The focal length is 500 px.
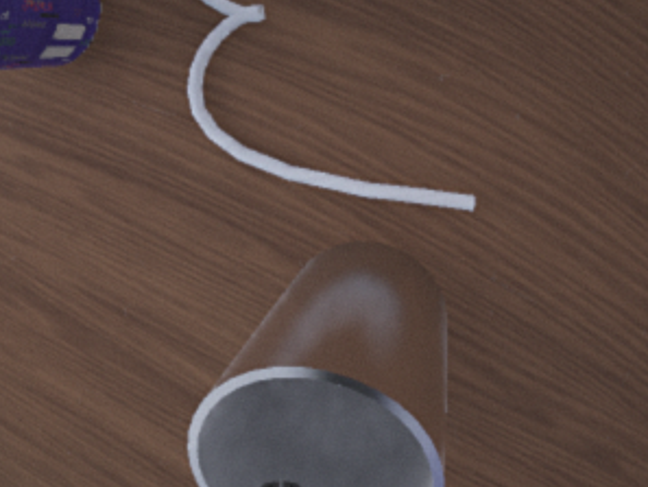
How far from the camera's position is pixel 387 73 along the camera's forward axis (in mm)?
201

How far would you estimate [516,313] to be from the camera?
0.22m

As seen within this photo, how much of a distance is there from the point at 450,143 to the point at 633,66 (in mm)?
88

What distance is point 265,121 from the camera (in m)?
0.22

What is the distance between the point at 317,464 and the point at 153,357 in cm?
13.0

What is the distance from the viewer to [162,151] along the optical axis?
23.2 cm

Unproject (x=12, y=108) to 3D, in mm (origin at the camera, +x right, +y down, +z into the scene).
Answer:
(-172, -85, 241)

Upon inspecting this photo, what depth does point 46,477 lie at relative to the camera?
33.5 cm

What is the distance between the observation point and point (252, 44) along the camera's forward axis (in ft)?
0.68

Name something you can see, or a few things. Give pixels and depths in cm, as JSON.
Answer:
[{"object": "mug", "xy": [330, 426], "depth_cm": 20.8}]

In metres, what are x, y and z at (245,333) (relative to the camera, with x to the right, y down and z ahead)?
(-0.040, 0.045, 0.251)

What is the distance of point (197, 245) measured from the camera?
0.24 meters

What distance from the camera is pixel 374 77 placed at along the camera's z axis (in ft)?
0.67
